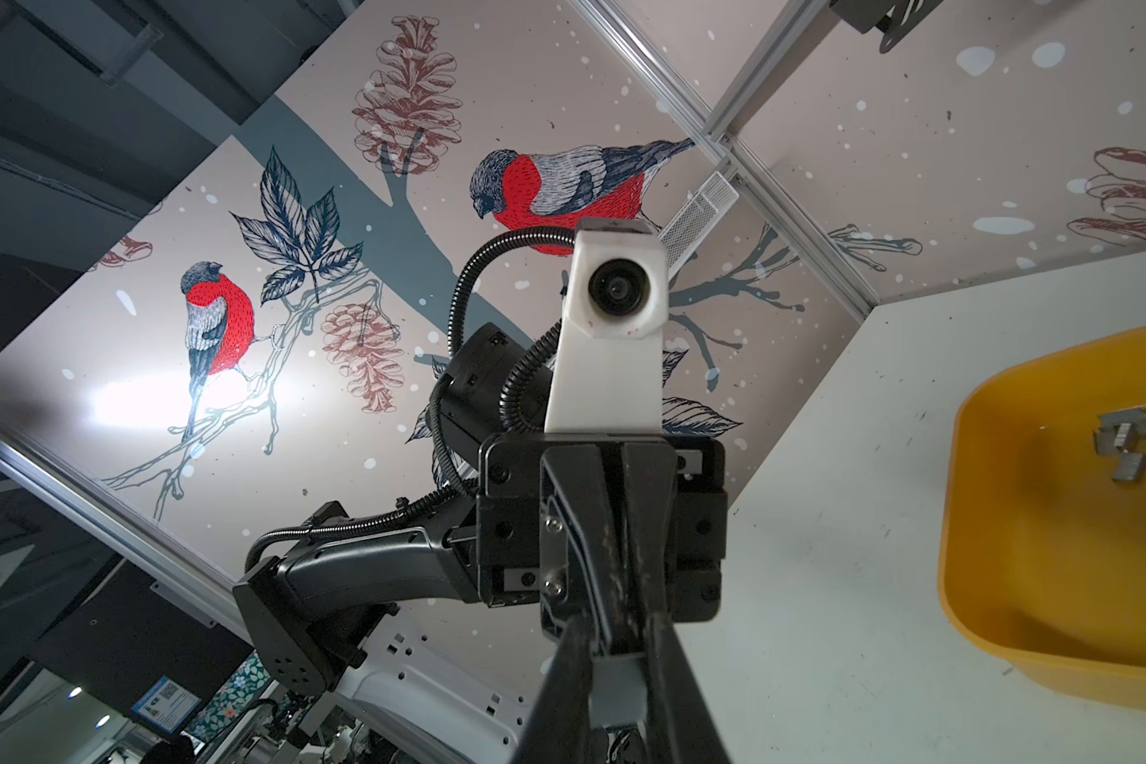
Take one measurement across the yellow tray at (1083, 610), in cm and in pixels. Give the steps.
Actual size ≈ 24.3 cm
Edge pixels: (1095, 341), (1095, 700)
Size in pixels = 700 - 341 = 359 px
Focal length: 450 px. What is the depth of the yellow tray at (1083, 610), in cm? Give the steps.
Distance = focal length * actual size / size in pixels = 450 * 24.3 / 359 = 30.5 cm
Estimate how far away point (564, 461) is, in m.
0.15
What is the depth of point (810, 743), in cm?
38.9
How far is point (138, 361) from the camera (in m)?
0.64
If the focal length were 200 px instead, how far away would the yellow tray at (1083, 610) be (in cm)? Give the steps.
Distance = focal length * actual size / size in pixels = 200 * 24.3 / 359 = 13.5 cm
